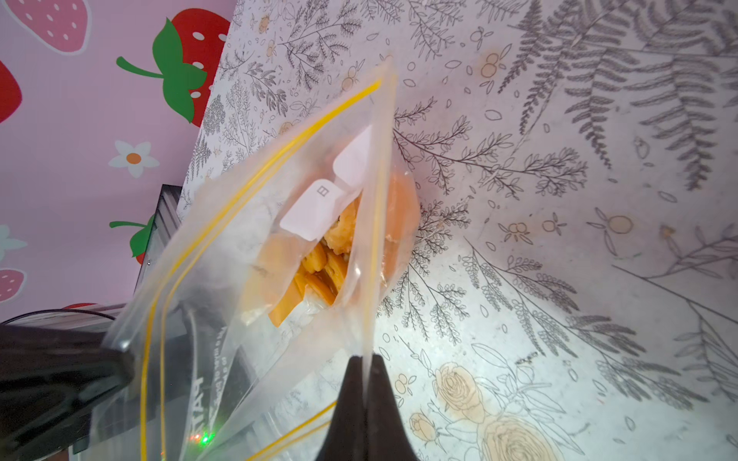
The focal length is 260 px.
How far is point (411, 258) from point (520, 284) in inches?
2.69

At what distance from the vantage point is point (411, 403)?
0.182 meters

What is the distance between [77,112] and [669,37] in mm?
596

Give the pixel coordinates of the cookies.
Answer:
(319, 271)

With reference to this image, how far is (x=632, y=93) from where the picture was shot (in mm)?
123

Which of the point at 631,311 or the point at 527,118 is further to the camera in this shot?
the point at 527,118

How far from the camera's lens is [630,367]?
0.120 m

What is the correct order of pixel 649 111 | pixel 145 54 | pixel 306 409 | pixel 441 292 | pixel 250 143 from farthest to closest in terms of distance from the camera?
pixel 145 54 → pixel 250 143 → pixel 306 409 → pixel 441 292 → pixel 649 111

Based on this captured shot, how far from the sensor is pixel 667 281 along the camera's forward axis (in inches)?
4.49

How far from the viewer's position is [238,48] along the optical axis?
13.48 inches

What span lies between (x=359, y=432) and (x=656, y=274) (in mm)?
145

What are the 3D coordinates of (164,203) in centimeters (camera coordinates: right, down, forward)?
(-37.4, -3.9, 48.2)

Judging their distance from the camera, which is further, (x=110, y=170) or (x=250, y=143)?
(x=110, y=170)

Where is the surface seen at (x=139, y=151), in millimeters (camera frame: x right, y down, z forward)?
(-376, -116, 431)

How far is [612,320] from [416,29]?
20.6 cm

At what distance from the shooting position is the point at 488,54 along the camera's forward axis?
6.32 inches

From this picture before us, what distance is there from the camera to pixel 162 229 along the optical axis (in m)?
0.479

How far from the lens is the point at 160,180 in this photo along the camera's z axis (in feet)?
1.557
